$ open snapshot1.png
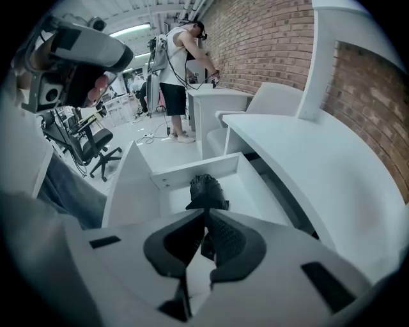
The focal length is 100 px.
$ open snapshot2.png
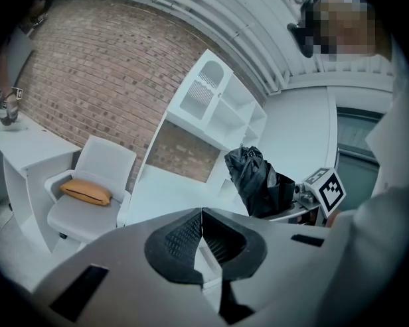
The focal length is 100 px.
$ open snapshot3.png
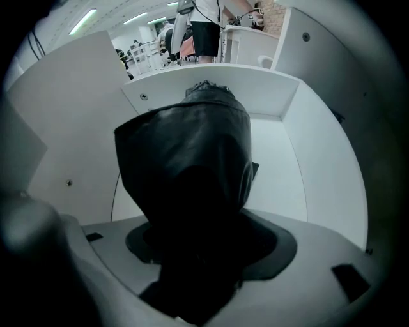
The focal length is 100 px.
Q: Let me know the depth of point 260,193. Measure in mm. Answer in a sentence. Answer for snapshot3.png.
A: The distance between the lens and point 260,193 is 114mm.
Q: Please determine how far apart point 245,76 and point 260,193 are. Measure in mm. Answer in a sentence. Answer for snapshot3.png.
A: A straight line from point 245,76 to point 260,193 would be 160mm long.
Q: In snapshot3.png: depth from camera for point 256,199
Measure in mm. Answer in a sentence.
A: Judging by eye, point 256,199 is 112mm from the camera.
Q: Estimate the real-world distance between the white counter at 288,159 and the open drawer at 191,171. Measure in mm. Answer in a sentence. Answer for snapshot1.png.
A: The segment joining the white counter at 288,159 and the open drawer at 191,171 has a length of 236mm.
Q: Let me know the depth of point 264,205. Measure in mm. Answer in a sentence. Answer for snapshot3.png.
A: Point 264,205 lies at roughly 107mm from the camera.
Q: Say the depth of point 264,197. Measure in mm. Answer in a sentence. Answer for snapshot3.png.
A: The range from the camera to point 264,197 is 111mm.
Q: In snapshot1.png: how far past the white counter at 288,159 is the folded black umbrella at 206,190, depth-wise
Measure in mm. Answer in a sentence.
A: Compared with the white counter at 288,159, the folded black umbrella at 206,190 is farther from the lens by 97mm.
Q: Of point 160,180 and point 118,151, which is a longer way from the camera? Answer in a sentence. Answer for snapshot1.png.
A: Between point 160,180 and point 118,151, the object deeper in the scene is point 118,151.
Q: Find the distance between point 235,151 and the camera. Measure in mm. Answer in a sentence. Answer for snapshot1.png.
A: Point 235,151 has a depth from the camera of 323mm.
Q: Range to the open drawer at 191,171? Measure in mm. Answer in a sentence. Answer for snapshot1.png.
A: The open drawer at 191,171 lies at roughly 286mm from the camera.
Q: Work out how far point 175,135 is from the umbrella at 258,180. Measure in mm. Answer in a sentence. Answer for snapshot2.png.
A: Taking depth into account, point 175,135 and the umbrella at 258,180 are 885mm apart.
